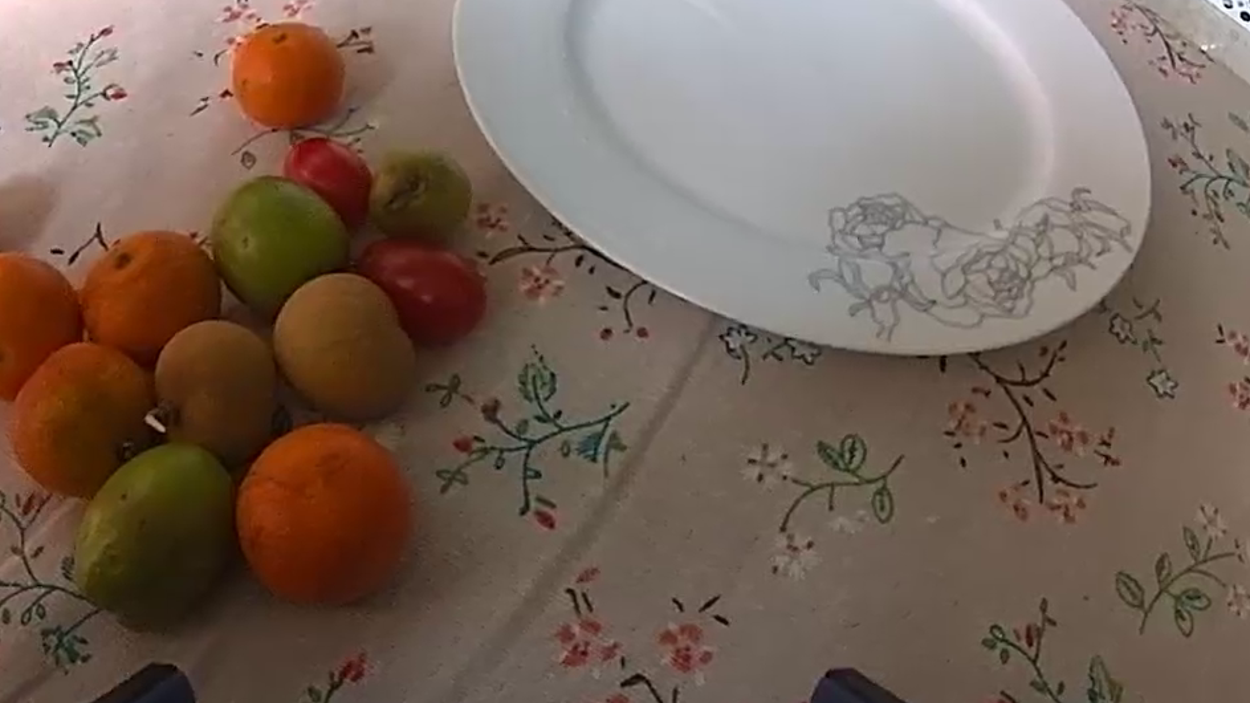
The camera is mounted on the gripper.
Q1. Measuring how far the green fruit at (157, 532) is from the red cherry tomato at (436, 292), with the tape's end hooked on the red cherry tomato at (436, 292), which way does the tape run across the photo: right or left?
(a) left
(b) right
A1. (a) left

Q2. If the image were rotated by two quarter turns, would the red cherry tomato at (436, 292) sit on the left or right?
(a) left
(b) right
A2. (b) right

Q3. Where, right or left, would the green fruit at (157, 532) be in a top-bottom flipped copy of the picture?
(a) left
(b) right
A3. (a) left

